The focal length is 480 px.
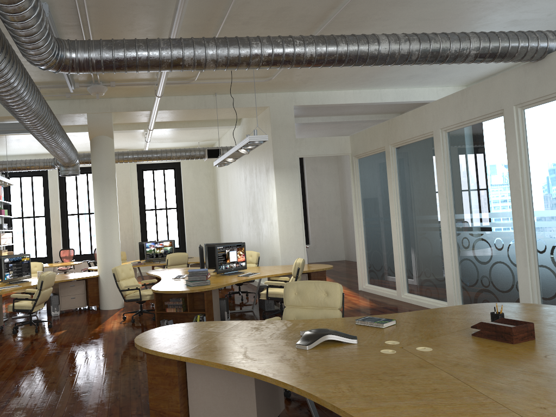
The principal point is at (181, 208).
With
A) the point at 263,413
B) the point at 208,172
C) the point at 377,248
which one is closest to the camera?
the point at 263,413

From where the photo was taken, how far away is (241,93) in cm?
1037

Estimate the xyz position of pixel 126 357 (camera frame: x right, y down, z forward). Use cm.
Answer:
(-73, 196, 636)

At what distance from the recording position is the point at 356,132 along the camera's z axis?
53.5ft

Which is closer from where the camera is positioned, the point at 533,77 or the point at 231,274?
the point at 533,77

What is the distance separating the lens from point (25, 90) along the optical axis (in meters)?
5.82

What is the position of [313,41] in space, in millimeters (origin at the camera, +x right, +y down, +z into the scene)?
(1437, -1828, 5272)

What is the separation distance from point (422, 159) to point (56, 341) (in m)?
6.81

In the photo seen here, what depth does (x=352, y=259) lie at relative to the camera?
17.2 m

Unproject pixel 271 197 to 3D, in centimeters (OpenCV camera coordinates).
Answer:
(200, -24, 1076)

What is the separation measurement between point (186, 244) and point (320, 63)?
39.9 feet

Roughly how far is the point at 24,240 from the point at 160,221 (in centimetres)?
926

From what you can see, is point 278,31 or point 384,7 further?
point 278,31

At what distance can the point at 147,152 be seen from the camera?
12949mm

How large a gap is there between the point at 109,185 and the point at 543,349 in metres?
8.30

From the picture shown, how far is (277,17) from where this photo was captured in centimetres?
659

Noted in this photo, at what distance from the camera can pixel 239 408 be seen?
3.63 metres

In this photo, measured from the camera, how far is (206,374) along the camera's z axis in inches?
148

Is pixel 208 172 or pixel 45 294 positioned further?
pixel 208 172

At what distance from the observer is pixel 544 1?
261 inches

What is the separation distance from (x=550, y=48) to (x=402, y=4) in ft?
5.92

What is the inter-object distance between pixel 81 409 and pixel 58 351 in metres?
2.48

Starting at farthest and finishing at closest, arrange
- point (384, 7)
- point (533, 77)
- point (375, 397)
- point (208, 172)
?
point (208, 172)
point (384, 7)
point (533, 77)
point (375, 397)
